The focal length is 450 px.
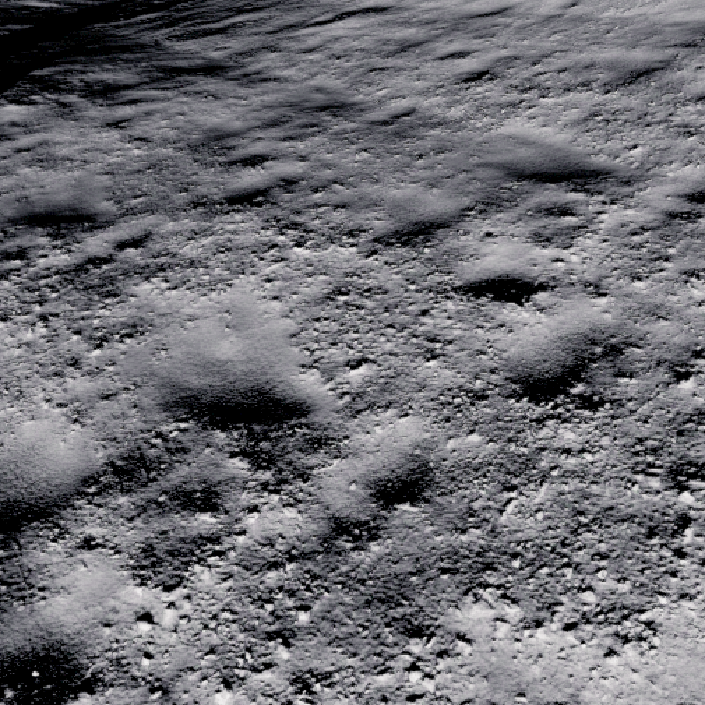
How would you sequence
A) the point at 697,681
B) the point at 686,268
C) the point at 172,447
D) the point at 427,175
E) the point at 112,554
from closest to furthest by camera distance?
the point at 697,681
the point at 112,554
the point at 172,447
the point at 686,268
the point at 427,175

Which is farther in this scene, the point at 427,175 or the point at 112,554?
the point at 427,175

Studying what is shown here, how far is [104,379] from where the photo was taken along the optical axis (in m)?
3.92

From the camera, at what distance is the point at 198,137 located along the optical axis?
722 centimetres

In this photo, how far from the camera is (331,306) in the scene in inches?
160

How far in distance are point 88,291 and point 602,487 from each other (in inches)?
193

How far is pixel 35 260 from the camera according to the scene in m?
5.25

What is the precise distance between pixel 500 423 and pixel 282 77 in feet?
27.5

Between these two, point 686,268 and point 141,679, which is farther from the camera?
point 686,268

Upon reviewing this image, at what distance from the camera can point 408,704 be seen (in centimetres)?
209

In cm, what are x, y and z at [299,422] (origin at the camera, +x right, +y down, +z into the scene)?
(-38, 53, 332)

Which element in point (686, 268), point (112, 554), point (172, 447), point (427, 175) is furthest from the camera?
point (427, 175)

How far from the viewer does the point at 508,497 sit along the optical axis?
2.67 meters

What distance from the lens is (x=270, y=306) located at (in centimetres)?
419

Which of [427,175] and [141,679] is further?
[427,175]

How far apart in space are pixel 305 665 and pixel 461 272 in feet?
10.6

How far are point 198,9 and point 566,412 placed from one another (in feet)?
55.0

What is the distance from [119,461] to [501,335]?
3074mm

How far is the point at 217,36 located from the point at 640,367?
12.7 meters

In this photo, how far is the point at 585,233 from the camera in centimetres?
417

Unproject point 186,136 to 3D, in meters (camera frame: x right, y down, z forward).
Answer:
(-2.51, -3.27, 7.33)

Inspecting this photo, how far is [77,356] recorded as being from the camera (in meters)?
4.15

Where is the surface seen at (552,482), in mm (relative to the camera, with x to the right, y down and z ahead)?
(1264, 823, 2682)
